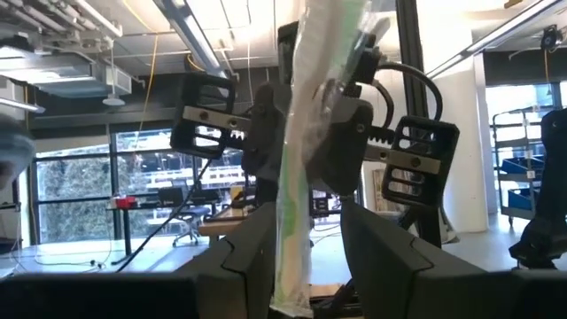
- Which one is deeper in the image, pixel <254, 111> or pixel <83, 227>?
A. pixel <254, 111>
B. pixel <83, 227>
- B.
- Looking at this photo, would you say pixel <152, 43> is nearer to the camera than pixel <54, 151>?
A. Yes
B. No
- A.
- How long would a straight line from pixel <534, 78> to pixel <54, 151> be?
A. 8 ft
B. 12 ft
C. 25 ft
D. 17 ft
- C.
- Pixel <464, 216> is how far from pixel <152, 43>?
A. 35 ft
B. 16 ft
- B.
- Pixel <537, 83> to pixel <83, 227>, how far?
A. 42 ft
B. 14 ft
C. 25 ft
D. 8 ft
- C.
